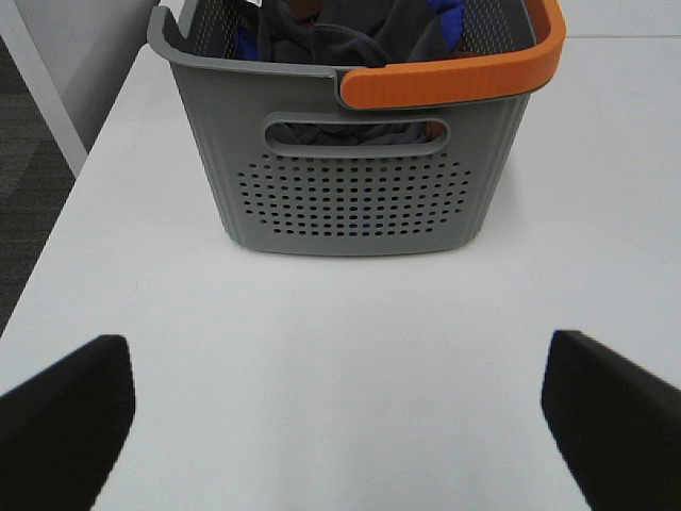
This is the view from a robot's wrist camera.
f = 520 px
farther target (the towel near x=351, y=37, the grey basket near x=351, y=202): the towel
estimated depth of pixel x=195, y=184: 51.8 centimetres
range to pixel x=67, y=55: 55.9 centimetres
